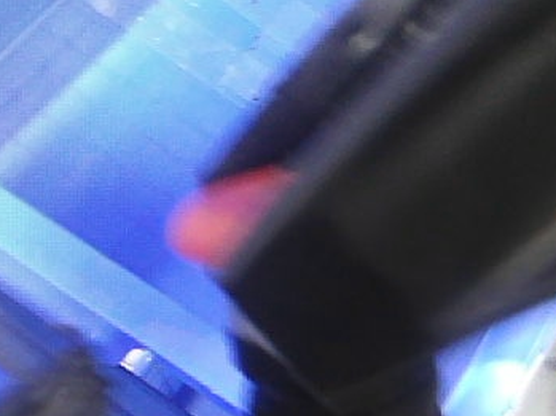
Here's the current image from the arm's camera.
Pixel (462, 289) is how far from the camera, in inches? A rough figure will do. Number only.
Answer: 3
What's the camera's distance to pixel (270, 370), in inches? A rough figure will do. Number only.
Answer: 4
Please tell me the depth of pixel (435, 110) as seen from the camera. Use inches. A rough figure will do. Number only.
Answer: 3
camera to pixel (271, 345) distance pls
Use inches. A rough figure will do. Number only.
Answer: 3
In three-dimensional space, how far apart are pixel (435, 110) and pixel (537, 305), in inches? A rough figure will do. Number only.
Answer: 1
How much distance lies between pixel (555, 90) and pixel (270, 370), point to point, in inches? A rough figure will do. Number only.
Answer: 2
Find the depth of pixel (555, 90). Use inches. A rough figure will do. Number only.
Answer: 3
Depth to pixel (365, 203), please. Use inches. A rough figure will do. Number only.
Answer: 3
